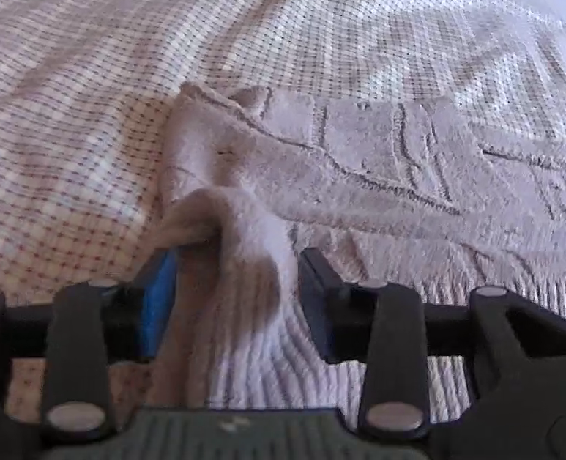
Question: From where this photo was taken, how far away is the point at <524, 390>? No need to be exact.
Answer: Approximately 3 inches.

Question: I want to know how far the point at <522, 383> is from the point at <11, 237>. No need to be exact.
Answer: Approximately 8 inches.

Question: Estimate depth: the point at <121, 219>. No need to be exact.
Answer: Approximately 9 inches.

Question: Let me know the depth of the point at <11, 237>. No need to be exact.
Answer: Approximately 8 inches.

